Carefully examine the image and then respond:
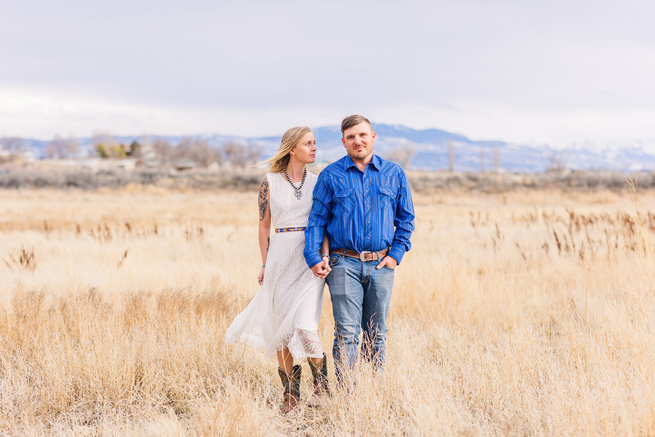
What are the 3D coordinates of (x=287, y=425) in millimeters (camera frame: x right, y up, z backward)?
(-262, -1355, -2871)

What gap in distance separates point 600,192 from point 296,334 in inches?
1442

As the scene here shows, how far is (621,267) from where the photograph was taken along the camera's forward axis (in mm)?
6094

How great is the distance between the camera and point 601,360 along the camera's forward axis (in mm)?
3133

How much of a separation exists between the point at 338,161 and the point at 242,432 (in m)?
1.80

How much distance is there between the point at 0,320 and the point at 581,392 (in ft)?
16.2

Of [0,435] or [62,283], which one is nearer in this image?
[0,435]

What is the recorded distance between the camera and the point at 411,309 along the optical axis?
5.24 metres

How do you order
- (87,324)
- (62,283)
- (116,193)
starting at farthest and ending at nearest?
(116,193)
(62,283)
(87,324)

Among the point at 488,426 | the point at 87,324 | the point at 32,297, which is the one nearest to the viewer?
the point at 488,426

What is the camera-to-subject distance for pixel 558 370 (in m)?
3.07

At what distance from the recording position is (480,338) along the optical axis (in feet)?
14.2

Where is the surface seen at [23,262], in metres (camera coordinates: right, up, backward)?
(-4.99, -0.73, -7.19)

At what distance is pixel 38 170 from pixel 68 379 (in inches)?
2330

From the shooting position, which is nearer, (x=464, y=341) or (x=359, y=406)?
(x=359, y=406)

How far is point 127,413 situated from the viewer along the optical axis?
2.98 meters

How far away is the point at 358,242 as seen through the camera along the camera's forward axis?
292cm

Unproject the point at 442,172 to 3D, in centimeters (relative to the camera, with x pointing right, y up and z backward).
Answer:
(1777, 707, -6756)

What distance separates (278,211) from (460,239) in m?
5.11

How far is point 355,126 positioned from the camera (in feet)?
9.73

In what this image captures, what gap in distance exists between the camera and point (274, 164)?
3236 mm

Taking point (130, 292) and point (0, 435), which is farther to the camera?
point (130, 292)

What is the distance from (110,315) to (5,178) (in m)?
49.3
